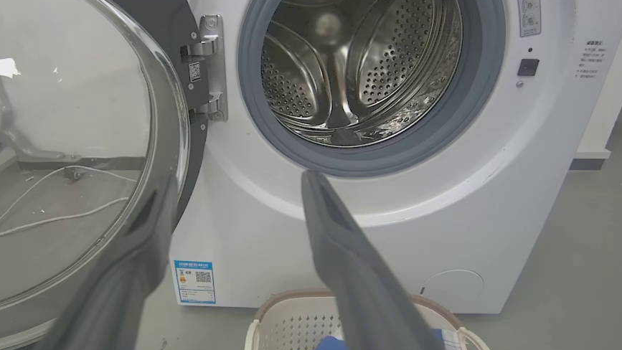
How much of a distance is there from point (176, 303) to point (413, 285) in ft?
1.500

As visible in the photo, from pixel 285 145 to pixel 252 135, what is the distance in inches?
2.01

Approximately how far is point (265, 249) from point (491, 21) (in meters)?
0.454

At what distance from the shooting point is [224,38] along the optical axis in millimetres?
435

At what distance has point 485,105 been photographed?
515 mm

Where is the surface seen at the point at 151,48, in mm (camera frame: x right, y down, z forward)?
(-152, -121, 309)

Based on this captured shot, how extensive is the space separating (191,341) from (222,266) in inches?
6.23

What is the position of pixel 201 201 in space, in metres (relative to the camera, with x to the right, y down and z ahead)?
(-0.171, 0.042, 0.531)

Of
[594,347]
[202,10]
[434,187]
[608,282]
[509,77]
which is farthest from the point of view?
[608,282]

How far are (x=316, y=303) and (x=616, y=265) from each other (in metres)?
0.760

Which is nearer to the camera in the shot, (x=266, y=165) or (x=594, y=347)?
(x=266, y=165)

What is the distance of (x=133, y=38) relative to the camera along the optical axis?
30.1 cm

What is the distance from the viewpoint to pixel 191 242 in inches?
22.60

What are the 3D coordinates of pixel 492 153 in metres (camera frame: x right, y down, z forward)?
(0.259, -0.032, 0.548)

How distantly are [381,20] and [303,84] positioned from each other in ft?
0.727

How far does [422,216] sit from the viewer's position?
1.885ft

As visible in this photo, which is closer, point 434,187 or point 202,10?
point 202,10

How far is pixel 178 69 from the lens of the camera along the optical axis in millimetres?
367

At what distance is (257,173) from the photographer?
1.754ft

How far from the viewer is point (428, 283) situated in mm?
656

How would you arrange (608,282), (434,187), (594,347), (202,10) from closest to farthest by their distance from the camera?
(202,10), (434,187), (594,347), (608,282)

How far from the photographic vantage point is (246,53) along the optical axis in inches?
17.54
